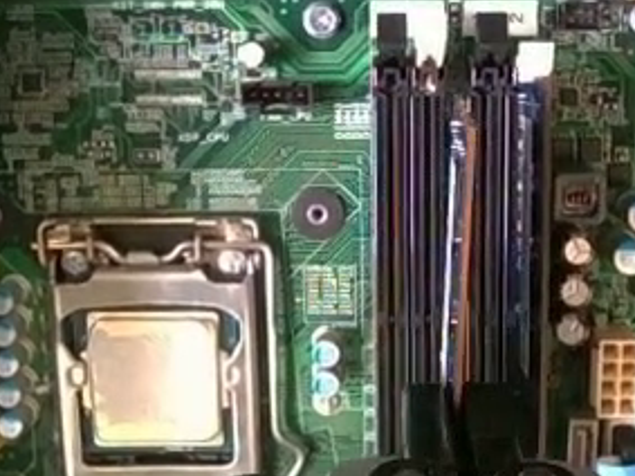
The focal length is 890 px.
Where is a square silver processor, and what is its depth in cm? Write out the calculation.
Position in the image: (153, 362)
Edges: (152, 312), (156, 447)
Size in pixels = sqrt((156 - 152)**2 + (447 - 312)**2) = 135 px
Real size ~ 3.2 cm
Depth = focal length * real size / size in pixels = 890 * 3.2 / 135 = 21.1 cm
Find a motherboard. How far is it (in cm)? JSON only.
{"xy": [30, 268], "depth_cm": 20.4}
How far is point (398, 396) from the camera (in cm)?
20.3
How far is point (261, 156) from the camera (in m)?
0.201
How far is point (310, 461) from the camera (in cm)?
21.3
